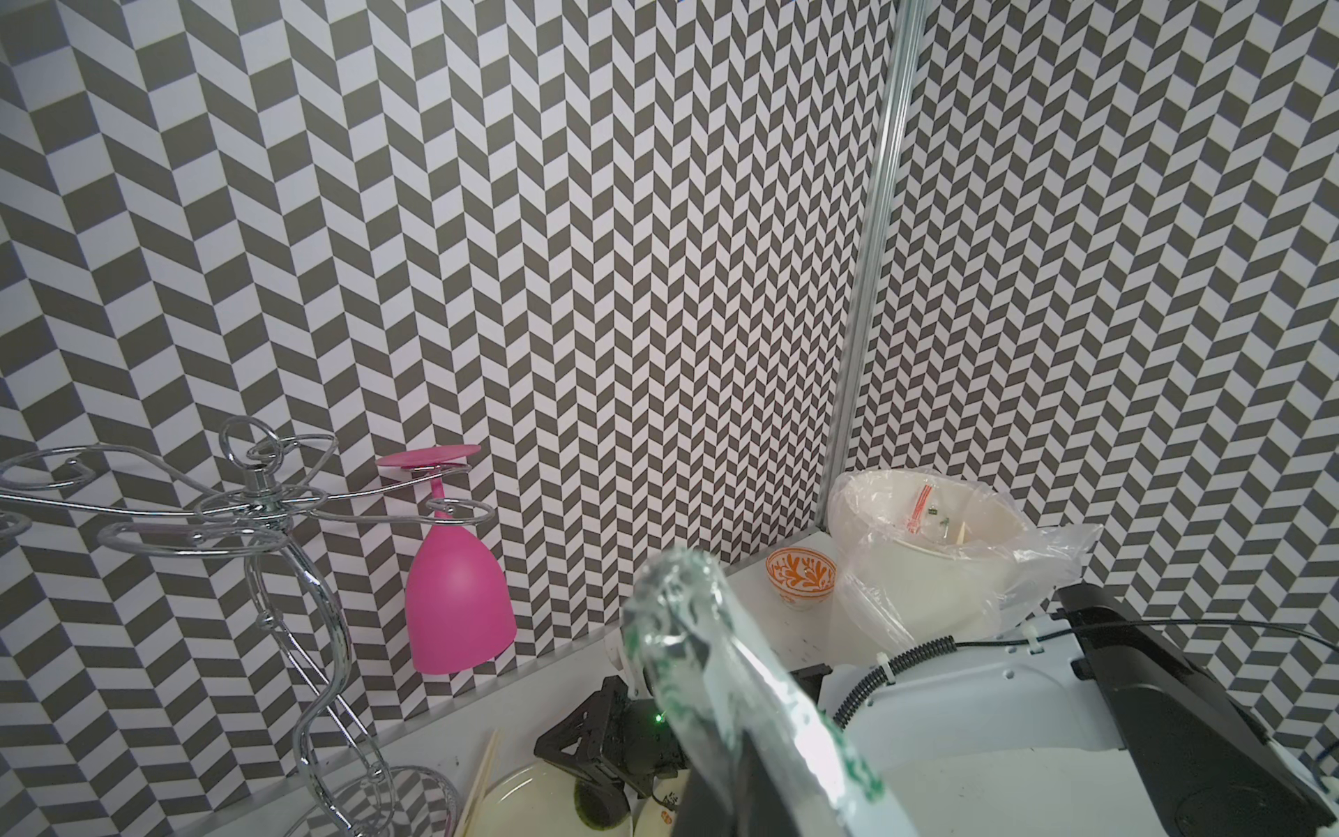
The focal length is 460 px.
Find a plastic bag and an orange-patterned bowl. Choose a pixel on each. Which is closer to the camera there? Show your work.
Plastic bag: at (950, 565), depth ≈ 41.8 cm
Orange-patterned bowl: at (802, 570), depth ≈ 72.5 cm
Depths: 41.8 < 72.5
Answer: plastic bag
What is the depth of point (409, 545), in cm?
47.1
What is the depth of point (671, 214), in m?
0.531
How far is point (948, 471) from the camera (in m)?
0.743
